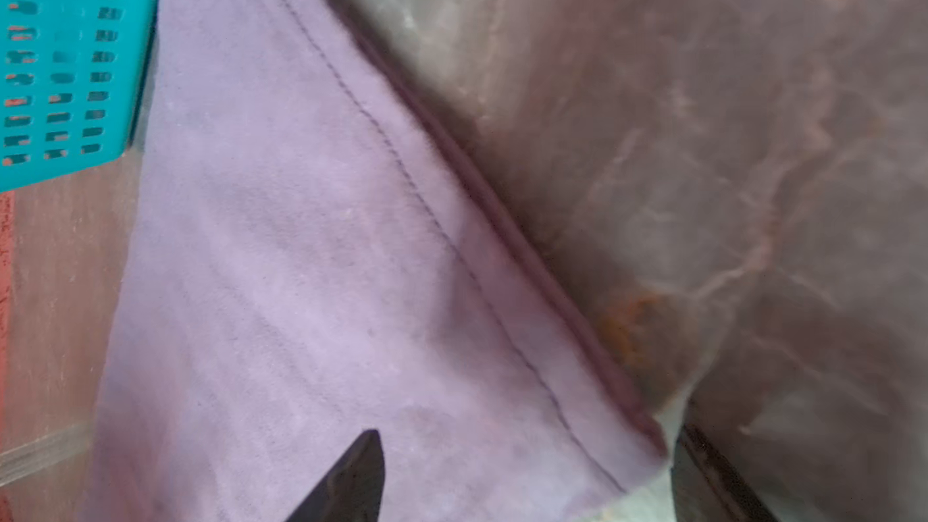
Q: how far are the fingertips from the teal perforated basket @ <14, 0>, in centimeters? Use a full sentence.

Right now, the teal perforated basket @ <14, 0> is 23.7 centimeters from the gripper tips.

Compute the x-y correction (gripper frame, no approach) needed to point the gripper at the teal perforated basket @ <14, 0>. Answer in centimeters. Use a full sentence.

The in-plane displacement from the gripper axis to the teal perforated basket @ <14, 0> amounts to 19.1 centimeters to the left and 7.9 centimeters up.

